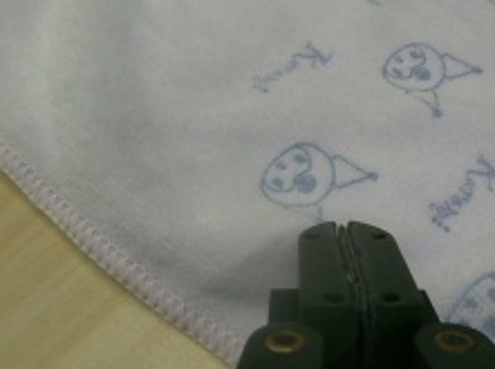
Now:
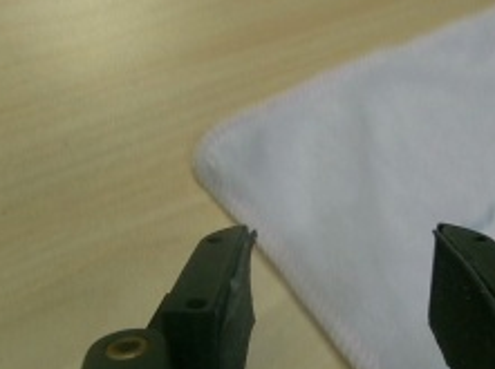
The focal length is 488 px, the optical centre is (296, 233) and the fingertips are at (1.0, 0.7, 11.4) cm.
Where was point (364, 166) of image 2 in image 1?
[126, 36]
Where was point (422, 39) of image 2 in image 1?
out of view
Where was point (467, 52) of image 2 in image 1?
out of view
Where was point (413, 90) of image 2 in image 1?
out of view
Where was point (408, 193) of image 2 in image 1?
[184, 57]
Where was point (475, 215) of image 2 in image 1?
[272, 68]
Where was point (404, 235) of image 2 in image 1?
[172, 104]
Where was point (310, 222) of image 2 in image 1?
[50, 111]
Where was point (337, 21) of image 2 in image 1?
out of view
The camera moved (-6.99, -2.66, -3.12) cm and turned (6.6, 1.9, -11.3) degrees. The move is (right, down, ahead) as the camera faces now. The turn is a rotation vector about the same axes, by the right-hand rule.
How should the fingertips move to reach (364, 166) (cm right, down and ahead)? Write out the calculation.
In image 1: (126, 36)
Lens distortion: small
Without the rotation = (126, 36) rotated by (-6.6, -1.9, 11.3) degrees = (151, 67)
Parallax in x = 151 - 364 = -213 px
Pixels from centre = 151 - 296 = -145 px
Depth = (focal length * move right - pixels from centre * move ahead) / parallax = (488 * (-6.99) - (-145) * (-3.12)) / (-213) = (-3411.12 - 452.4) / (-213) = -3863.52 / (-213) = 18.1 cm
Right of the camera = (x - centre x) * depth / focal length = (364 - 296) * 18.1 / 488 = 2.5 cm
Down from the camera = (y - centre y) * depth / focal length = (166 - 233) * 18.1 / 488 = -2.5 cm
From the fingertips = (right, down, depth) - fingertips = (2.5, -2.5, 18.1) - (1.0, 0.7, 11.4) = (1.5, -3.2, 6.7) cm
Between the fingers? no
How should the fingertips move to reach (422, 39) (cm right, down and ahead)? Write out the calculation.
In image 1: out of view, so can't triangulate
Depth by eye: about 22.7 cm
Right of the camera = (x - centre x) * depth / focal length = (422 - 296) * 22.7 / 488 = 5.9 cm
Down from the camera = (y - centre y) * depth / focal length = (39 - 233) * 22.7 / 488 = -9.0 cm
From the fingertips = (right, down, depth) - fingertips = (5.9, -9.0, 22.7) - (1.0, 0.7, 11.4) = (4.9, -9.7, 11.3) cm
Between the fingers? no
